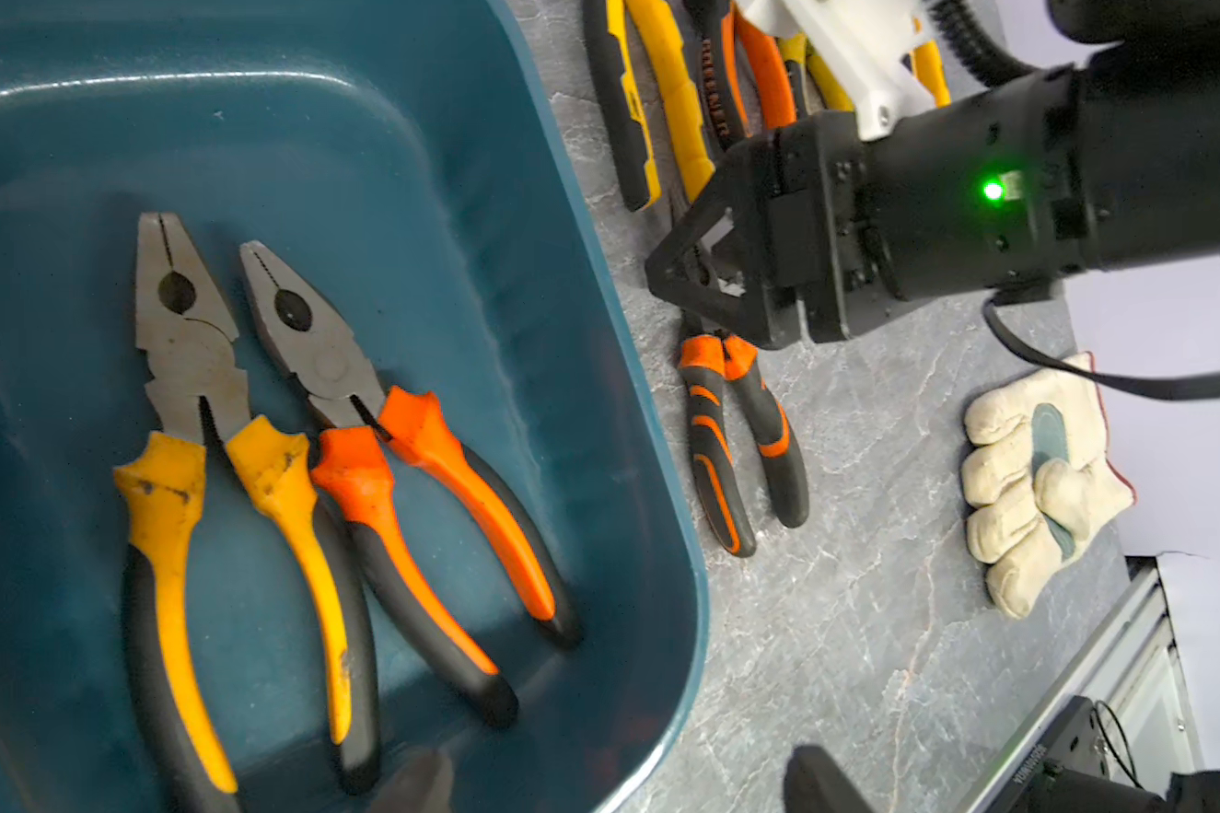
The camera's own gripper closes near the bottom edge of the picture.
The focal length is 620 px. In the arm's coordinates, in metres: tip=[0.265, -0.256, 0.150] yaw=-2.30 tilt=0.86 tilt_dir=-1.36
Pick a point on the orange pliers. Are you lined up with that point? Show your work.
Orange pliers: at (369, 418)
Spot straight below the gripper: (608, 782)
Gap right in the image ~ -0.013 m
Gap up in the image ~ 0.073 m
Image right, in the arm's axes = (cos(yaw), sin(yaw)) = (cos(-2.30), sin(-2.30)) = (-0.666, -0.746)
Image up, in the arm's axes = (-sin(yaw), cos(yaw)) = (0.746, -0.666)
Move = gap right * image right + gap up * image up = -0.013 * (-0.666, -0.746) + 0.073 * (0.746, -0.666) = (0.063, -0.039) m
Target = tip + move = (0.265, -0.256) + (0.063, -0.039) = (0.328, -0.295) m
Distance to move = sqrt(0.063**2 + (-0.039)**2) = 0.074 m
Lined up (within 0.02 m)? 0.074 >= 0.02, so no
